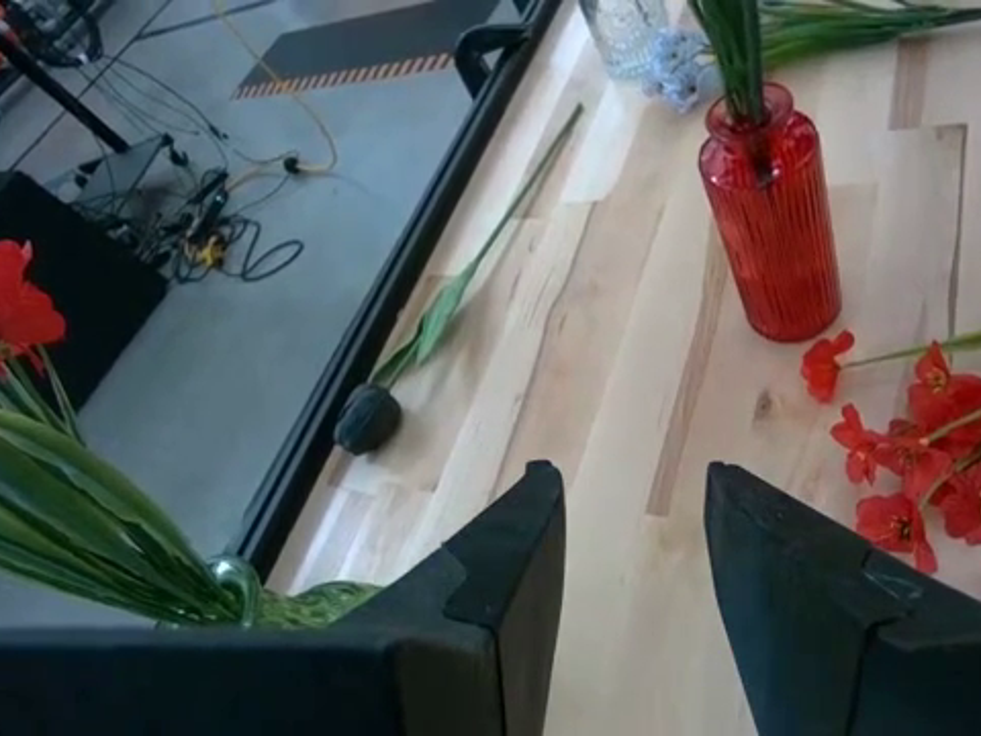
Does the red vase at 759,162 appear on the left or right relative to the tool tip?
Right

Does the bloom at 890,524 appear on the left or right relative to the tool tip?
Right

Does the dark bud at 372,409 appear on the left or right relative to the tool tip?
Left

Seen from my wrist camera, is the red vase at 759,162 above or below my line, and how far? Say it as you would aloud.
Four centimetres up

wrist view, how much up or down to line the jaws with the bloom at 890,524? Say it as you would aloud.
Eight centimetres down

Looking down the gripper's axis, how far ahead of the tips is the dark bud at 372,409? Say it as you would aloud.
Twenty-eight centimetres

